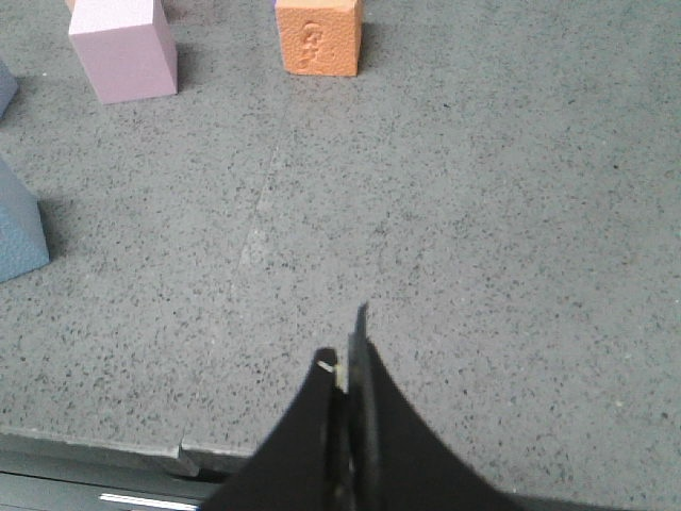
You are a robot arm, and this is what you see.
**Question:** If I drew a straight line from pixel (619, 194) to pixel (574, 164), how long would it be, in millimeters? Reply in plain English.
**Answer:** Somewhere around 36 mm.

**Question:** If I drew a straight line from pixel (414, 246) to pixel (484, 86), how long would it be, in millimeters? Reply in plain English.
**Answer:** Somewhere around 170 mm.

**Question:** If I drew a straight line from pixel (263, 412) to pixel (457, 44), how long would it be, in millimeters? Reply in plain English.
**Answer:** Somewhere around 348 mm.

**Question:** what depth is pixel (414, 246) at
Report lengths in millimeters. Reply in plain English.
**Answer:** 325 mm or so.

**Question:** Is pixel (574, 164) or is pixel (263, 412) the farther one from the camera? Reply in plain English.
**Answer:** Pixel (574, 164) is farther.

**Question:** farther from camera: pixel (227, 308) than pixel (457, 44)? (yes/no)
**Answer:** No.

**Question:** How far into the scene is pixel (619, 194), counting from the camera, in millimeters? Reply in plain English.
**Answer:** 343 mm or so.

